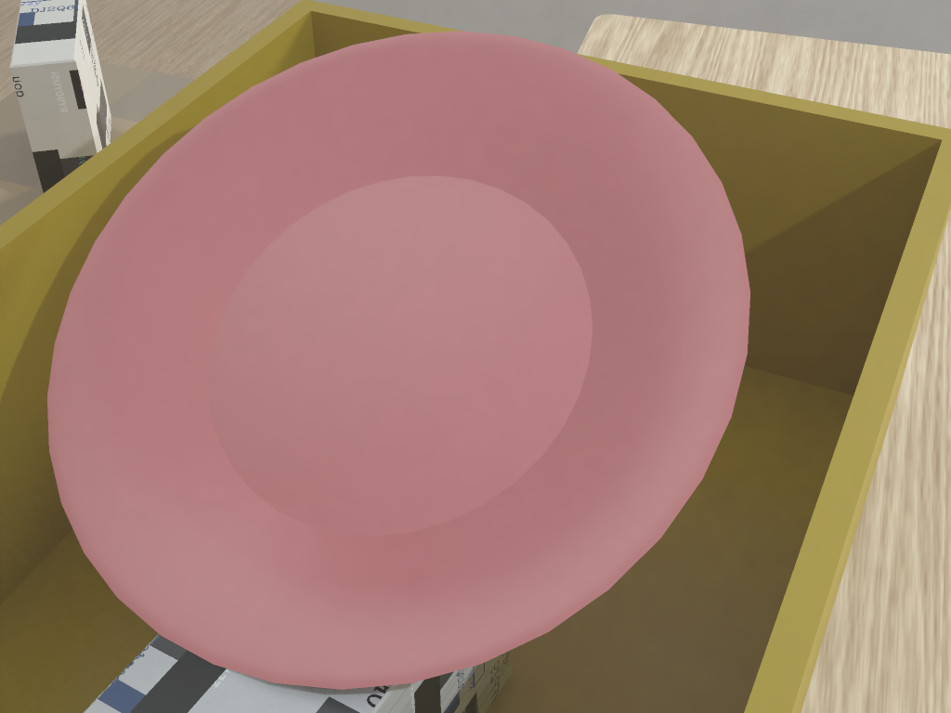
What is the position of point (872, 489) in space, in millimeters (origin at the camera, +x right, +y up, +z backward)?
(146, -49, -458)

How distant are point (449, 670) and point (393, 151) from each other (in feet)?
0.542

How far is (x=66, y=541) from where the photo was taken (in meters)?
0.436

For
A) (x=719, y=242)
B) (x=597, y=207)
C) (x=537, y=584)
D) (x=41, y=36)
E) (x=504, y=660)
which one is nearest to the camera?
(x=537, y=584)

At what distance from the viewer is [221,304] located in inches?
14.93

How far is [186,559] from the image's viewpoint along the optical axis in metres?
0.333

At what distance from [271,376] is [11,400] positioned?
0.300ft

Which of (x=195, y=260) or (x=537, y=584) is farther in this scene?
(x=195, y=260)

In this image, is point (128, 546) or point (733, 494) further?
point (733, 494)

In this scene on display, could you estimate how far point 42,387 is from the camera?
404mm

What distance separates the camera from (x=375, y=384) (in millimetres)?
354

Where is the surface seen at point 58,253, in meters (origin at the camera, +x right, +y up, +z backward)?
(-0.132, 0.032, -0.394)

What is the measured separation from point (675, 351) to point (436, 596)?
88mm

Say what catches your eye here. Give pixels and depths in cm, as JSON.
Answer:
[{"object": "plate", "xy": [398, 359], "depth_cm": 35.6}]

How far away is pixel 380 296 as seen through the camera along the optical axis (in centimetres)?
36.7

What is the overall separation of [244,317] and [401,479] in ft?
0.251

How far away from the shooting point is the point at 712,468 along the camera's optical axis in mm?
462

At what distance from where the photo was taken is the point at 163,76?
0.708 meters
